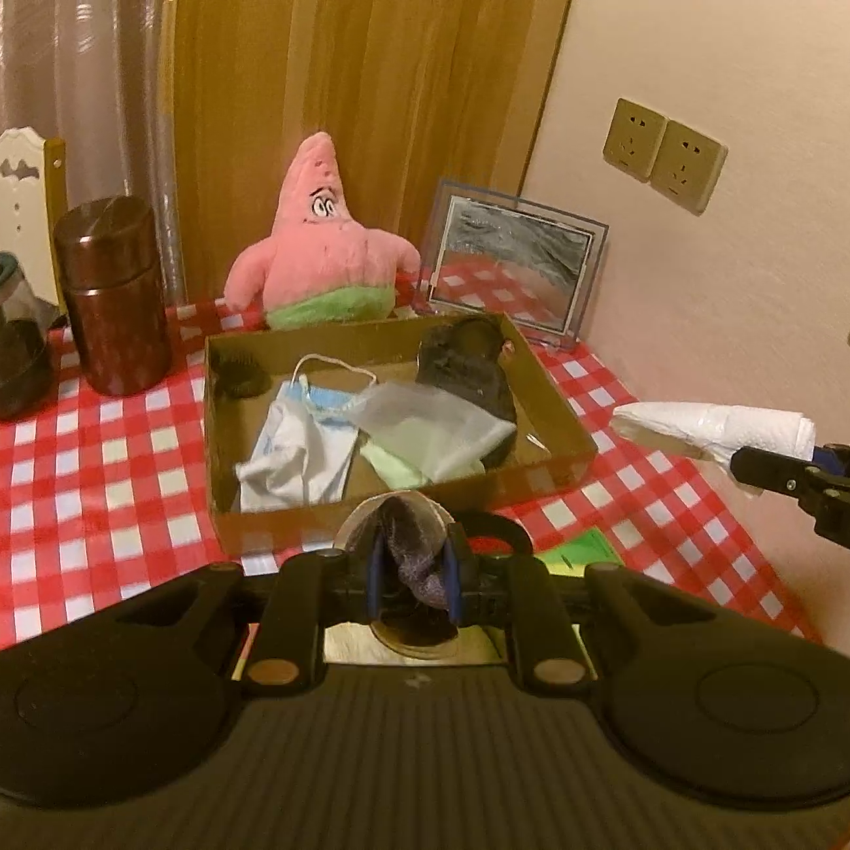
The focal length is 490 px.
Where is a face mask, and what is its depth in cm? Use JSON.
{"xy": [304, 446], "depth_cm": 40.3}
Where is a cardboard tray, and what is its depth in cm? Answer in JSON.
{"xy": [380, 346], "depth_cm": 54.5}
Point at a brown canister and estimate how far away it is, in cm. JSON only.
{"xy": [104, 240], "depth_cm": 35.4}
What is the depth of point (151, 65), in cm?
90.6
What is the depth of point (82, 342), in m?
0.422
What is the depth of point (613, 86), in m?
0.487
